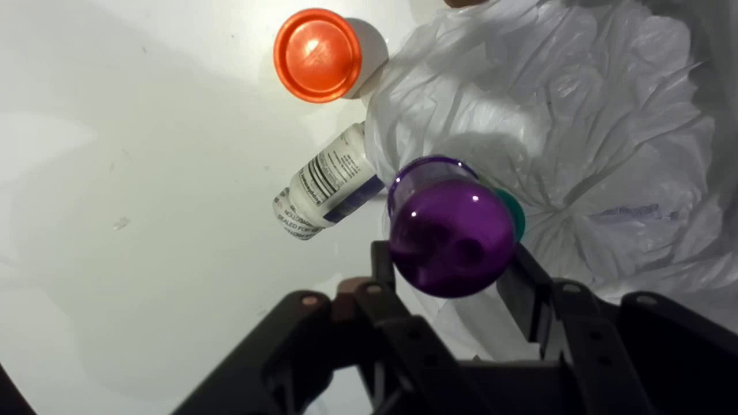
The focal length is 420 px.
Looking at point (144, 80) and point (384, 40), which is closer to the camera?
point (384, 40)

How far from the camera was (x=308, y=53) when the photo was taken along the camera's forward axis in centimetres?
24.2

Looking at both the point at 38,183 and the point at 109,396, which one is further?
the point at 109,396

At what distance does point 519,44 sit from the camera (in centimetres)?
26.8

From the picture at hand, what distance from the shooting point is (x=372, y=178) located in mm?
276

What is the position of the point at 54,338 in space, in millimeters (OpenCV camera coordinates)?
(-311, 127, 416)

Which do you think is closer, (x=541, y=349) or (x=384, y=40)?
(x=541, y=349)

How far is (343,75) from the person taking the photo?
246 mm

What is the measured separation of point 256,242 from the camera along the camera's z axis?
35.5 centimetres

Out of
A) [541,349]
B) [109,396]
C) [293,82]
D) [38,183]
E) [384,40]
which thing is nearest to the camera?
[541,349]

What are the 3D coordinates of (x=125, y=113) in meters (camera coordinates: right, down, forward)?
(-0.187, -0.073, 0.321)

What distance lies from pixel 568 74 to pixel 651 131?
0.071 meters

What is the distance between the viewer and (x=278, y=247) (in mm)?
354

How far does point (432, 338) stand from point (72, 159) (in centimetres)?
35.9

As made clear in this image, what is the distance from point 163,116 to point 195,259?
0.123 metres

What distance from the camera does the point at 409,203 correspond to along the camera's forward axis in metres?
0.153

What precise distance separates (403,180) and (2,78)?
13.24 inches

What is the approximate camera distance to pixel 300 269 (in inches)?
14.18

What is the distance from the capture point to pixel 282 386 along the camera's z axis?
0.095 meters

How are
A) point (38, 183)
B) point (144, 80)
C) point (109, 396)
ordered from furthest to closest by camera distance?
point (109, 396), point (38, 183), point (144, 80)

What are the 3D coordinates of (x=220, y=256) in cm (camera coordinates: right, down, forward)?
(-12.9, 4.0, 36.3)

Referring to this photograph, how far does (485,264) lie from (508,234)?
13mm

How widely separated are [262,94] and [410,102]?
0.112 metres
